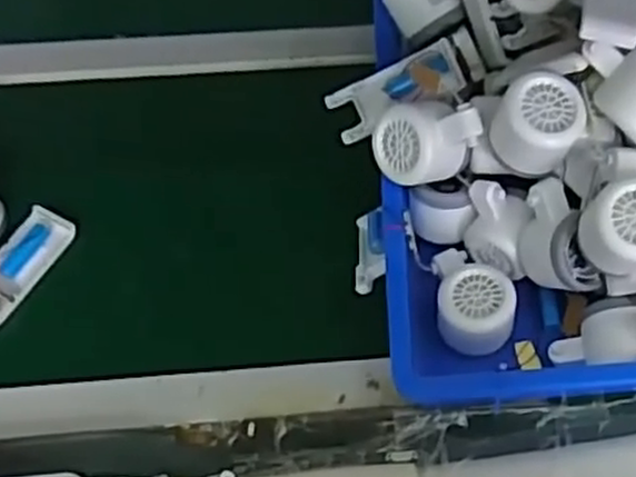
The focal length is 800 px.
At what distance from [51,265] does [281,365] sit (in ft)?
0.700

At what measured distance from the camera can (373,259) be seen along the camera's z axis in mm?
625

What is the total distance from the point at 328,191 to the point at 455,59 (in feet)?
0.464

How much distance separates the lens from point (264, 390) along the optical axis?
2.052 ft

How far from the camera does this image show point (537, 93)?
1.741 feet

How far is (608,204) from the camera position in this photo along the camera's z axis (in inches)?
19.52

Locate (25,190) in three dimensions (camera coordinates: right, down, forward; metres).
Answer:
(-0.233, -0.035, 0.733)

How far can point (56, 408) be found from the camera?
25.72 inches

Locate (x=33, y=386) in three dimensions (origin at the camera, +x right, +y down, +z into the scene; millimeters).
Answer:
(-213, 118, 668)

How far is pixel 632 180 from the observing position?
0.501m

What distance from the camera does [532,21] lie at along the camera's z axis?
24.31 inches

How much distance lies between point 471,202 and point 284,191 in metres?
0.151

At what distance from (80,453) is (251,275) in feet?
0.595

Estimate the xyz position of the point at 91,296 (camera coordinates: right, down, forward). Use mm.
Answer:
(-174, 50, 689)

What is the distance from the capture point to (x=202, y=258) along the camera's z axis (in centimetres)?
67.5

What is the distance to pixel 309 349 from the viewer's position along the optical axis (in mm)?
640
